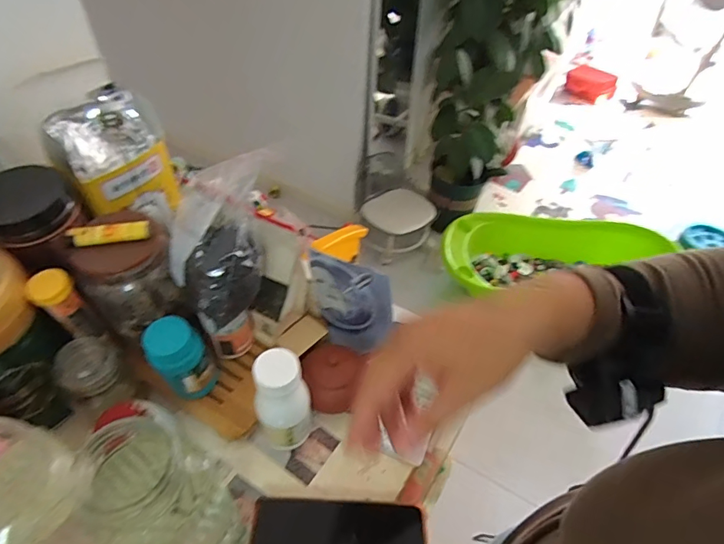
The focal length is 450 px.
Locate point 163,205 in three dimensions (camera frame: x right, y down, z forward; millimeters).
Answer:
(-230, -76, 520)

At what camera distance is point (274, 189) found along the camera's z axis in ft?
6.902

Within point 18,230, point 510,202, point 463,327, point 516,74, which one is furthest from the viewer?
point 510,202

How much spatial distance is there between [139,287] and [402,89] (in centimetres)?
209.9

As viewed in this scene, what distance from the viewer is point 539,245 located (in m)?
1.872

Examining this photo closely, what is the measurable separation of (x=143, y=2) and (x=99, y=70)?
1.434m

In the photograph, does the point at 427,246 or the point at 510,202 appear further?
the point at 510,202

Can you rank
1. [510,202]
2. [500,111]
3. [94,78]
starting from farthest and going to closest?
[510,202] > [500,111] > [94,78]

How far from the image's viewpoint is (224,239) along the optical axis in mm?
421

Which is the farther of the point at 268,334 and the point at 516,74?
the point at 516,74

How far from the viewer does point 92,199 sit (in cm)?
45.5

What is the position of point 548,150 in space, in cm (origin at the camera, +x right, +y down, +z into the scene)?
(103.1, -66.4, 258.3)

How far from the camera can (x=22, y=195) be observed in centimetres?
58.6

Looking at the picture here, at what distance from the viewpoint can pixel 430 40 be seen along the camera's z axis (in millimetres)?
1927

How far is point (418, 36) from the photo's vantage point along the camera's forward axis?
1967 millimetres

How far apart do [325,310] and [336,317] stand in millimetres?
17

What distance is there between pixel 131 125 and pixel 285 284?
23.4cm

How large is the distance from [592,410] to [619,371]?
0.036 meters

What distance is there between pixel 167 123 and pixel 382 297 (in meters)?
1.992

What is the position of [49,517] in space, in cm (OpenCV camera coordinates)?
(-20.2, 15.9, 27.7)

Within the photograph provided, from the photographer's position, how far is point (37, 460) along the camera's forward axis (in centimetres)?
29.1

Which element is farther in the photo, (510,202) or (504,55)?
(510,202)

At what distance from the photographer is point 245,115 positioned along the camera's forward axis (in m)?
2.025
